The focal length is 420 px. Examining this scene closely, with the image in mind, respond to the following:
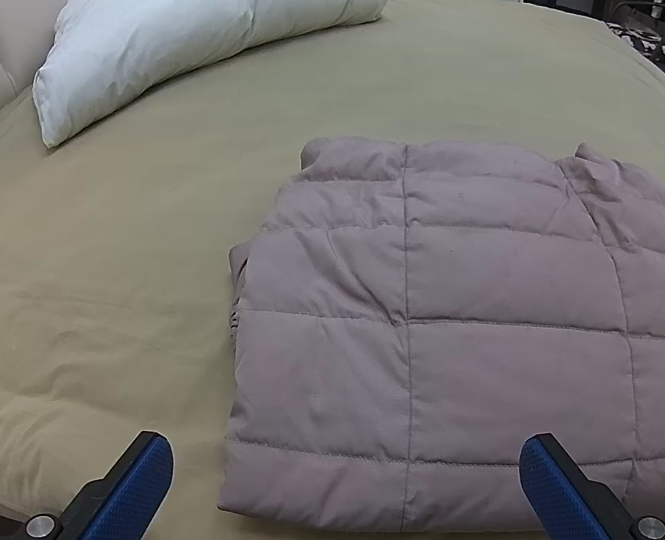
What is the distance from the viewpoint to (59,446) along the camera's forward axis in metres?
0.231

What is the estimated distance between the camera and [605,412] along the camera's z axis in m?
0.177

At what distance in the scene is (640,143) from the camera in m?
0.502

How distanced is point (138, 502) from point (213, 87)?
0.728 metres

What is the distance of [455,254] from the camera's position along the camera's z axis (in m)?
0.236

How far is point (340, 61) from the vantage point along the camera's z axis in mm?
711

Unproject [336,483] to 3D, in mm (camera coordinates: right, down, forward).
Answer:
(1, 99, 179)

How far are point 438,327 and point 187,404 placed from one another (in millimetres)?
171

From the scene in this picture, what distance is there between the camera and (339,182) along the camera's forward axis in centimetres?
29.7

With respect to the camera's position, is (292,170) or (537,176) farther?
(292,170)

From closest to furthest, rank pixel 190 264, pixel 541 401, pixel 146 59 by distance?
pixel 541 401 < pixel 190 264 < pixel 146 59

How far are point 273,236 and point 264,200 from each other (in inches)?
5.41

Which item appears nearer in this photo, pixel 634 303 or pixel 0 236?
pixel 634 303

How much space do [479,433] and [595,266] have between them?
13.0 centimetres

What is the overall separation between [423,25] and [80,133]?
79.3 cm

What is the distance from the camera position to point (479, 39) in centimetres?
81.2

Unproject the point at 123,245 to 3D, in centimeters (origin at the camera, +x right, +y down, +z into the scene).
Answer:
(-20.1, -2.7, 37.0)

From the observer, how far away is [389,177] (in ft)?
0.980

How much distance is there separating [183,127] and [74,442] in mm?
476

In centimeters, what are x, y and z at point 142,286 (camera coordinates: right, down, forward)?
(-16.1, 1.0, 33.2)

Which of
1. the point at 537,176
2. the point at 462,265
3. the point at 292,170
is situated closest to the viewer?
the point at 462,265

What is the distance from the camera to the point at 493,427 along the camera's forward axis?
18.3 centimetres

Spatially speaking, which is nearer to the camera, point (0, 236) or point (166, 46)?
point (0, 236)
